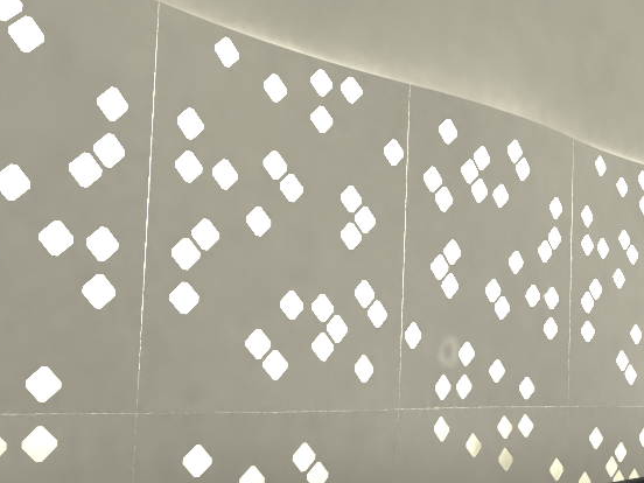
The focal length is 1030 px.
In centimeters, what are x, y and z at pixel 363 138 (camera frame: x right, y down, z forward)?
(8, -20, 200)

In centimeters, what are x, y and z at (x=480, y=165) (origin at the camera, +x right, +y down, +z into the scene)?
(36, -17, 233)

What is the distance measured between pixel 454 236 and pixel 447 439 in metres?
0.43

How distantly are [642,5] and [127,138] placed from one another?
5.91ft

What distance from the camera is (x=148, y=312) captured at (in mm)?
1641

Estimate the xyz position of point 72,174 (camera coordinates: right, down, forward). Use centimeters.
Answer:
(-38, -10, 164)

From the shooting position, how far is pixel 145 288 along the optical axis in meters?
1.64

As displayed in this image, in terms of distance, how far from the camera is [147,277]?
5.39 ft

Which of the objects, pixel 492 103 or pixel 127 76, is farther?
pixel 492 103

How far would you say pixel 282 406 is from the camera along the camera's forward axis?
5.87 feet

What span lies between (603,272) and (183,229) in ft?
4.18

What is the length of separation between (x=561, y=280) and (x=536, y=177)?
26 centimetres

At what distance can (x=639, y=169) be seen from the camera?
2.75m

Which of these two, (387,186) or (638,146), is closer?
(387,186)

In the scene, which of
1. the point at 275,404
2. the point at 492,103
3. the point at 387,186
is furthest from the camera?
the point at 492,103

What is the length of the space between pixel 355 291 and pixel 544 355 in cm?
59

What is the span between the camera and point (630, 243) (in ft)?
8.75

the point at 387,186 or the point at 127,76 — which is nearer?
the point at 127,76

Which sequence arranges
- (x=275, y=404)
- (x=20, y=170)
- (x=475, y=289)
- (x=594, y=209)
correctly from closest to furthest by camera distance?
(x=20, y=170) → (x=275, y=404) → (x=475, y=289) → (x=594, y=209)

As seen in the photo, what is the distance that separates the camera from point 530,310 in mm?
2342

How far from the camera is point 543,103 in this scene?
252cm

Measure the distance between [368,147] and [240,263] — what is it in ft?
1.31

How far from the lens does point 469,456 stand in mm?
2180
